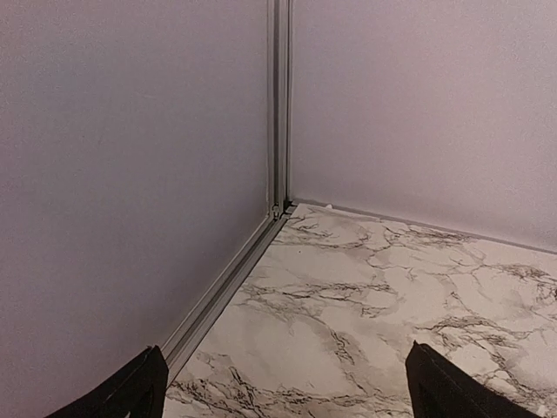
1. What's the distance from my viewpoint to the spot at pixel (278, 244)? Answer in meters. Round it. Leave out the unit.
0.40
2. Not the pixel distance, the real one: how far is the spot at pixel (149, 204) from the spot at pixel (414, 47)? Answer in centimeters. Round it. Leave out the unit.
41
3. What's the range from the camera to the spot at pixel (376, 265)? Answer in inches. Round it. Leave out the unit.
14
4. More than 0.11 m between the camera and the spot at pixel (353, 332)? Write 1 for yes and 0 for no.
1
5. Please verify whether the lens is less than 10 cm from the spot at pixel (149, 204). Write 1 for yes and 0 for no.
0
